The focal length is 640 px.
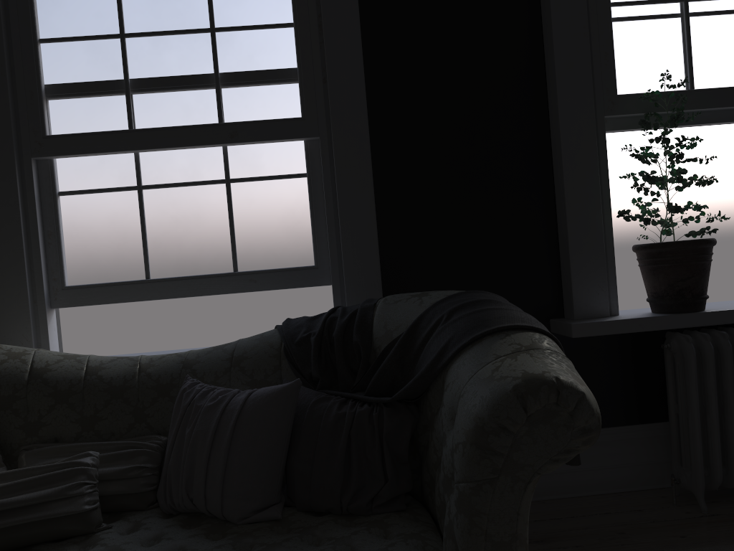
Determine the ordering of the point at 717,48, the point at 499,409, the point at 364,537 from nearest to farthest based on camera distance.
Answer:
the point at 499,409 → the point at 364,537 → the point at 717,48

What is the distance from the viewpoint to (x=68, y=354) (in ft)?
8.70

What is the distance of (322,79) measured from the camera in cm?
308

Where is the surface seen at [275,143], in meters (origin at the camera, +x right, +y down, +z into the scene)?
(-0.45, -0.72, 3.14)

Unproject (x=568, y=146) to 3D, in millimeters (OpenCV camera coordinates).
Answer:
(986, -691, 3105)

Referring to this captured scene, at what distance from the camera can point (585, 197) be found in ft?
10.2

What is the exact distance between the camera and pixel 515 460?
1.55 meters

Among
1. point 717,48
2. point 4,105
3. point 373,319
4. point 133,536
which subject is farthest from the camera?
point 717,48

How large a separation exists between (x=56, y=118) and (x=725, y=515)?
361 cm

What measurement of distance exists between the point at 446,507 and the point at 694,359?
172 centimetres

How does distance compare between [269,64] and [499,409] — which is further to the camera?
[269,64]

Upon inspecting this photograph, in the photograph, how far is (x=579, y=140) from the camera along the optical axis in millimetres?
3107

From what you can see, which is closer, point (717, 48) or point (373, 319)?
point (373, 319)

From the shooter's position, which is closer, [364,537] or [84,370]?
[364,537]

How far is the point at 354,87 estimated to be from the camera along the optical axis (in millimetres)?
3045

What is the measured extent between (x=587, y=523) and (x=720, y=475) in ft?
2.14

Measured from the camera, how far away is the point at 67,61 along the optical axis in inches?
119

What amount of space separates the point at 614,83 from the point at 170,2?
2199 millimetres

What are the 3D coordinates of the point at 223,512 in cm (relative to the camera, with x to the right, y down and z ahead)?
(-47, 73, 206)

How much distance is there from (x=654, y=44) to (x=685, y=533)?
231cm

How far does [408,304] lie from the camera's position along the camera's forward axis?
2.37 m

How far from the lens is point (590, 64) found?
3.10m

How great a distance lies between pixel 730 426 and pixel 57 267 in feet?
10.7
